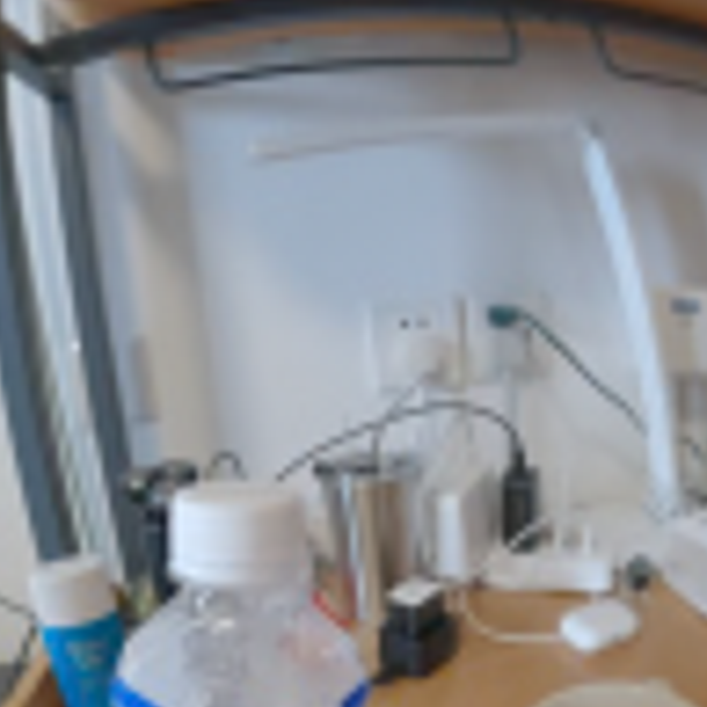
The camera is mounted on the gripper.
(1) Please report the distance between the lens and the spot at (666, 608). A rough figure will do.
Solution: Depth: 43 centimetres.
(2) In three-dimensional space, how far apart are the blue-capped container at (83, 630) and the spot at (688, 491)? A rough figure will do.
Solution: About 55 centimetres apart.
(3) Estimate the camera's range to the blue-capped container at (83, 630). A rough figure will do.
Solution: Looks like 30 centimetres.
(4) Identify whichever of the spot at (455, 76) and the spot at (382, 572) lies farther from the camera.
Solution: That would be the spot at (455, 76).
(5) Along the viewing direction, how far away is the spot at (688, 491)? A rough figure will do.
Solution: About 56 centimetres from the camera.
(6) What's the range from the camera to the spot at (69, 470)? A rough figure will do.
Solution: Around 54 centimetres.
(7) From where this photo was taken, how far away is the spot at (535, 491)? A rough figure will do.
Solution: 50 centimetres.
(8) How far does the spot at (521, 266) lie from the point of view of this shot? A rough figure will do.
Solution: 59 centimetres from the camera.
